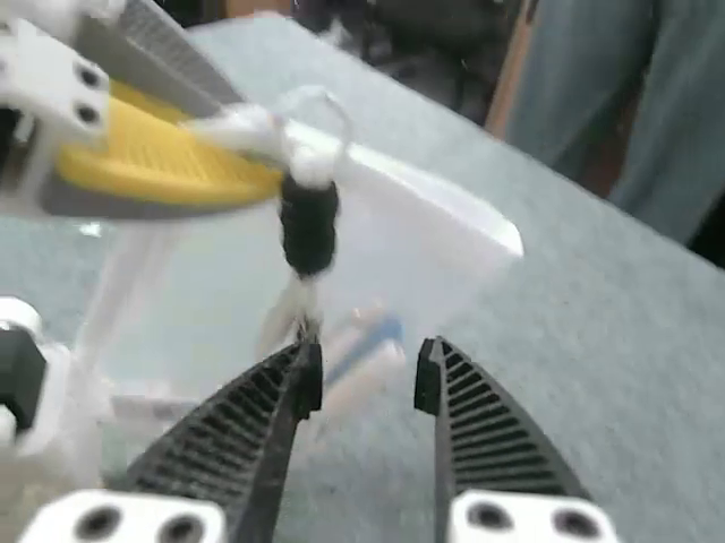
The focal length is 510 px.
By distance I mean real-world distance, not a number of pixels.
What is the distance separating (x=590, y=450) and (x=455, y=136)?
38.6 centimetres

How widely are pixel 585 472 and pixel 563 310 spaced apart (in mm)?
137

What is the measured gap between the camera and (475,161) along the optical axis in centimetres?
57.8

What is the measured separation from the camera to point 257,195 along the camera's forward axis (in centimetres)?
15.7

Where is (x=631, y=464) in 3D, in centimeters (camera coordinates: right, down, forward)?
(18.3, 13.3, 34.4)

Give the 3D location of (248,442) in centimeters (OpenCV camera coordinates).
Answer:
(-2.0, 3.3, 9.6)

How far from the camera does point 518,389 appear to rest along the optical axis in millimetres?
375

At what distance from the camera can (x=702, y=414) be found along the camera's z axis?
0.37 metres

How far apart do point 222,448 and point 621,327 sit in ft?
1.34

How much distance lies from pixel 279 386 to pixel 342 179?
3.33 inches

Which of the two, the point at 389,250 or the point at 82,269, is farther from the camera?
the point at 82,269

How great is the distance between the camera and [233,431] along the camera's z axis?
99 millimetres

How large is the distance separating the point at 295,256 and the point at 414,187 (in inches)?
1.92

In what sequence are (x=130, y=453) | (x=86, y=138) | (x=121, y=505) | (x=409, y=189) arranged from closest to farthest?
(x=121, y=505) < (x=86, y=138) < (x=409, y=189) < (x=130, y=453)

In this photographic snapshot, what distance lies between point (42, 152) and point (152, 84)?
5.1 cm

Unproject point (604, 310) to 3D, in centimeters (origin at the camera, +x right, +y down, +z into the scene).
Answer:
(20.9, 3.9, 43.5)

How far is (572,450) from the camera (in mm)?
347

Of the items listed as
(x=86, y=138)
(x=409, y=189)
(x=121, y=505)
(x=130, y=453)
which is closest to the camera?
(x=121, y=505)

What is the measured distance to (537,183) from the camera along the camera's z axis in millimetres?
559

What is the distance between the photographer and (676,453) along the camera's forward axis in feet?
1.15

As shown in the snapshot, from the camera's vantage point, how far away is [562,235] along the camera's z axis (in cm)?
49.8

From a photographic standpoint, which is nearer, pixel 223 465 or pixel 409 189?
pixel 223 465

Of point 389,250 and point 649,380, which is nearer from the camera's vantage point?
point 389,250
